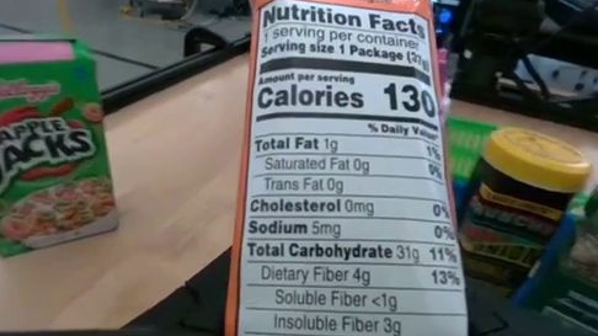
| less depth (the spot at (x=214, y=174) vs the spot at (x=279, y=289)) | the spot at (x=279, y=289) |
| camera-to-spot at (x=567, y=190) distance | 19.1 centimetres |
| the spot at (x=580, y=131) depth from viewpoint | 54.5 centimetres |
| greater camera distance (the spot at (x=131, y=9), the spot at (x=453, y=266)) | the spot at (x=131, y=9) |
